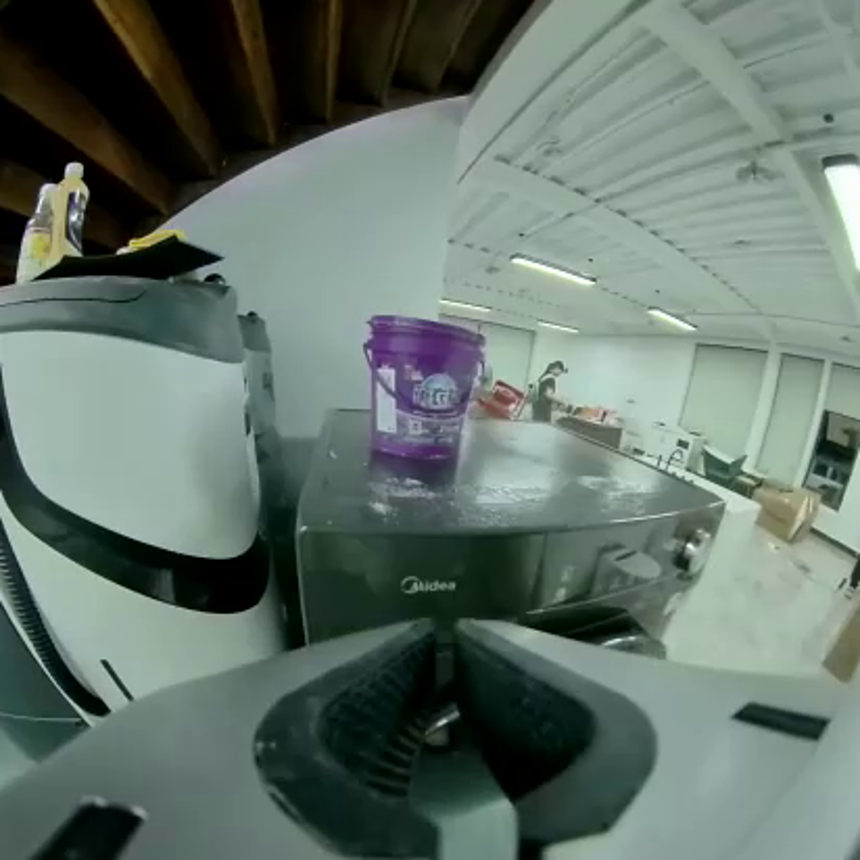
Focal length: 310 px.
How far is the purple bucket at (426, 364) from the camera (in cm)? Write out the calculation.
True span ≈ 13.2 cm
Opposite edges: (372, 380), (468, 399)
Apparent span = √((468 − 372)² + (399 − 380)²) = 98 px
Depth = focal length × true span ÷ apparent span = 310 × 13.2 ÷ 98 = 41.8 cm
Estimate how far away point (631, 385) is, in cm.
554.8
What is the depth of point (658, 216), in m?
2.06
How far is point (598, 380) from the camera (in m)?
6.00
